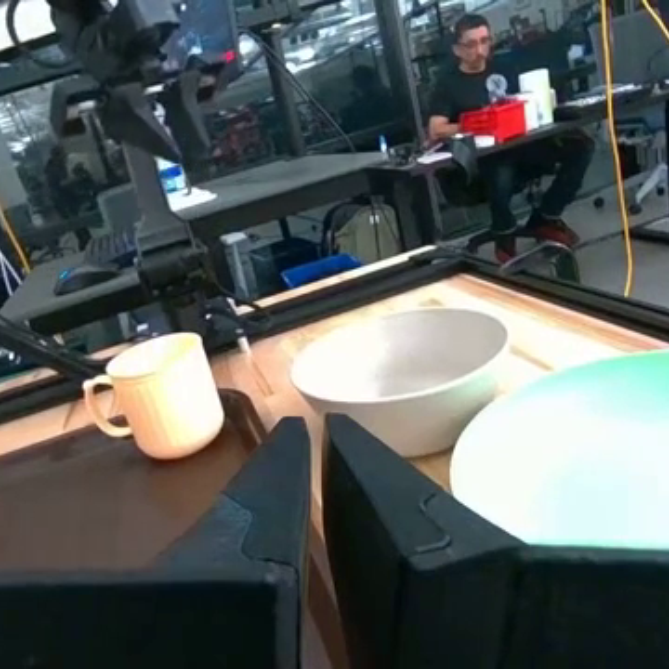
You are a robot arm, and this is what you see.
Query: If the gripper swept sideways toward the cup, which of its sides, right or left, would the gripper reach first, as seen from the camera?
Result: right
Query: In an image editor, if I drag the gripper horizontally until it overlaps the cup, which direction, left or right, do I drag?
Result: left
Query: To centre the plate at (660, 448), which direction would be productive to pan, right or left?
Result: right
